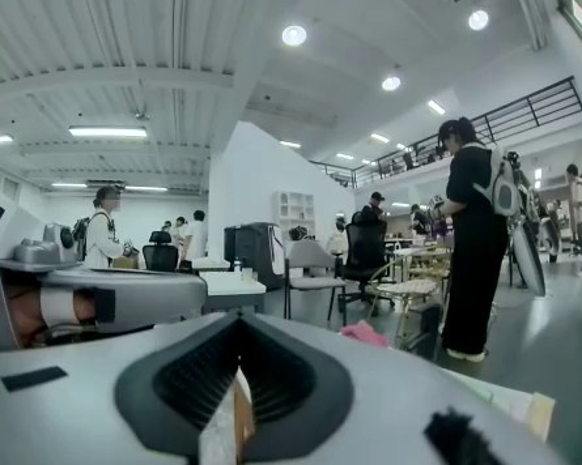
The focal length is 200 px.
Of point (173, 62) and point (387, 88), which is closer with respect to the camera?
point (173, 62)

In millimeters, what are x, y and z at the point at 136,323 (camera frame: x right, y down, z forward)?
(-85, 56, 86)

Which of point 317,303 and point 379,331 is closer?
point 379,331

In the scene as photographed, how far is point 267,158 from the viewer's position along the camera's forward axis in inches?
164.15

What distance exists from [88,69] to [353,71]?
250.45 inches

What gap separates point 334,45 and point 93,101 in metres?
5.440

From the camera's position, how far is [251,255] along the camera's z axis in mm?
2799

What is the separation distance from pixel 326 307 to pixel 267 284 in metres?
0.959

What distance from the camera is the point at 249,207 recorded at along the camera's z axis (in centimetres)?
372.1

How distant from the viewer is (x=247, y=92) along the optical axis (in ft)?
5.634

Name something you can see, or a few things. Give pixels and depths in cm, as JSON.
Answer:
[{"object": "pink towel", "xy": [361, 332], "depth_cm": 54.6}]

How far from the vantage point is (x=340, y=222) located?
5197 millimetres

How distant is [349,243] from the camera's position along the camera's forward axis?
2517 millimetres

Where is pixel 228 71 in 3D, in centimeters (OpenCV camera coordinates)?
(-58.2, -170.7, 160.9)

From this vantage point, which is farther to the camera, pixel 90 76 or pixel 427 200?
pixel 427 200

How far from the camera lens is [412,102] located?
16.438ft

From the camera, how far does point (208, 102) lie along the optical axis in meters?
2.055

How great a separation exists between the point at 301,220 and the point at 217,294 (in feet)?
11.386
